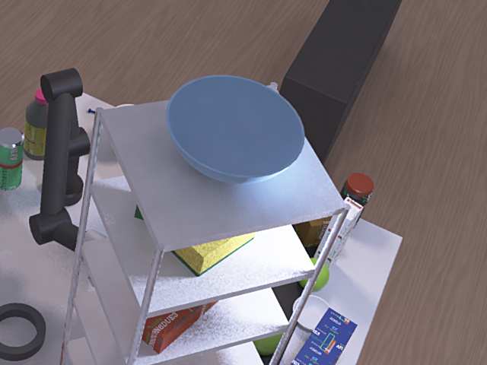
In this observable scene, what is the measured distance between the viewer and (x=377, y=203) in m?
2.894

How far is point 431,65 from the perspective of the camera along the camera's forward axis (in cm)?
341.0

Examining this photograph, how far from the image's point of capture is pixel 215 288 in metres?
1.145

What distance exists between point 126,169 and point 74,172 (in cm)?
77.5

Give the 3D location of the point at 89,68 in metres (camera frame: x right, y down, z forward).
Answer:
(-0.494, -0.365, 3.007)

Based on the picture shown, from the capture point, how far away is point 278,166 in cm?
108.8

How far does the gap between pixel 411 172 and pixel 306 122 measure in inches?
20.01

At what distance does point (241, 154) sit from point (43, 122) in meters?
0.832

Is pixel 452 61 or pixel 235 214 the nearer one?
pixel 235 214

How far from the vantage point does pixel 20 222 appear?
181.3cm

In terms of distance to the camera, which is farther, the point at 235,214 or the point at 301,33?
the point at 301,33

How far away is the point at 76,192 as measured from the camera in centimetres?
184.7

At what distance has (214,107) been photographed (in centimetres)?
113.6

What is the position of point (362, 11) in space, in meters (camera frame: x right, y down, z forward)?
(0.366, -0.528, 2.884)

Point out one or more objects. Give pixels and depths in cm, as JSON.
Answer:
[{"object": "can", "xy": [11, 158], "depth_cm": 178.3}, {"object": "bottle", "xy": [36, 128], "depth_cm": 185.3}]

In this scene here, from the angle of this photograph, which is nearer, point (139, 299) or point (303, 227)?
point (139, 299)

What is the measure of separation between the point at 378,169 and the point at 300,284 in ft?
4.010

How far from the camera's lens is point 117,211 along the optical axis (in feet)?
3.905
